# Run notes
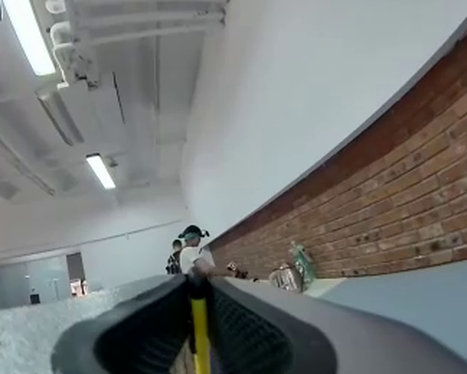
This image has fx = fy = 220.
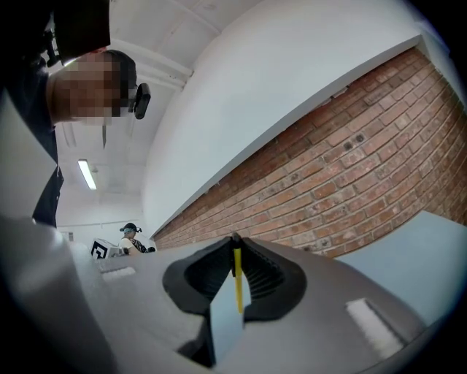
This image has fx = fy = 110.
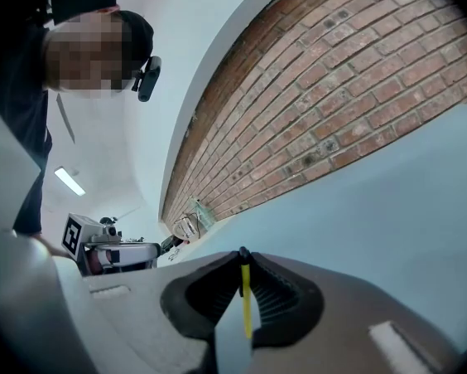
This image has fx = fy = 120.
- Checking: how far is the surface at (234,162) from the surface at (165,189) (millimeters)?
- 1228 millimetres
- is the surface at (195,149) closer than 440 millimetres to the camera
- no
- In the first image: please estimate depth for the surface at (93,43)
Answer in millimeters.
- 1154 millimetres
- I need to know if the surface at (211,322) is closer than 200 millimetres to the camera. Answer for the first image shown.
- yes
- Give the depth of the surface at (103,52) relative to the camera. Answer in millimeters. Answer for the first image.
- 1658 millimetres
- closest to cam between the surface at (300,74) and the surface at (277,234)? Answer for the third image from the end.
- the surface at (300,74)
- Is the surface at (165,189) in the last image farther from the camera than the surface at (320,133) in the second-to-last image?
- yes
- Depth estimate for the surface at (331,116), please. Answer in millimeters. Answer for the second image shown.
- 367 millimetres
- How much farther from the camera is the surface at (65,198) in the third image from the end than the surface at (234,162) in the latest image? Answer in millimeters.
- 3188 millimetres
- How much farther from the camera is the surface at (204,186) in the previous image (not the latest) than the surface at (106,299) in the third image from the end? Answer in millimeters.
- 671 millimetres
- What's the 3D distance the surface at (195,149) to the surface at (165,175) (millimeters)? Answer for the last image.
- 540 millimetres
